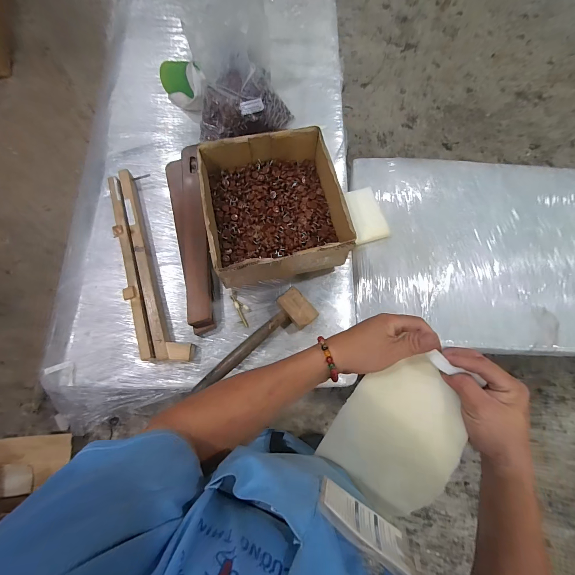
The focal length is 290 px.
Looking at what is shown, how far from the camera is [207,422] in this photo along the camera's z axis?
0.999ft

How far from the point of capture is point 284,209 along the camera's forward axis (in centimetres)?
69.8

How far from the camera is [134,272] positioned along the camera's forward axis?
63.4 cm

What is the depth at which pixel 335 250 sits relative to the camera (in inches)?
22.40

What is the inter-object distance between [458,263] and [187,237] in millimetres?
643

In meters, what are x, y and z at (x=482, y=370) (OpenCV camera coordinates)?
(0.219, 0.092, 0.321)

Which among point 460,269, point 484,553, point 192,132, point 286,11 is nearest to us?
point 484,553

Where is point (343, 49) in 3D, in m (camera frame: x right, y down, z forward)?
(0.353, -1.495, 1.799)

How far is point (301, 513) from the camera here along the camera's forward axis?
0.735ft

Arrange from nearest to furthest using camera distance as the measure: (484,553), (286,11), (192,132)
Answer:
1. (484,553)
2. (192,132)
3. (286,11)

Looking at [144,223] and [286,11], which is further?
[286,11]

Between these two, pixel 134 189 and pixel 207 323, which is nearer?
pixel 207 323

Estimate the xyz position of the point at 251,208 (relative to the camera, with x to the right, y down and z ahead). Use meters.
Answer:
(-0.086, -0.192, 0.695)

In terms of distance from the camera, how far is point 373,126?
167.1 centimetres

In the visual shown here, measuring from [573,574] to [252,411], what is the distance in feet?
5.35

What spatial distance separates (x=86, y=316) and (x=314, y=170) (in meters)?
0.65

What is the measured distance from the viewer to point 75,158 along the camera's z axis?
149.8 centimetres

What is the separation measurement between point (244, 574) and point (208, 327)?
49.1 cm

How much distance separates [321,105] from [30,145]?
1.57m

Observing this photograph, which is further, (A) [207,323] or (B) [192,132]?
(B) [192,132]

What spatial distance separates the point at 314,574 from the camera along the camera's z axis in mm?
184

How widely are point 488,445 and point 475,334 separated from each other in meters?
0.41

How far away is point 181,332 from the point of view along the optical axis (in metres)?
0.64
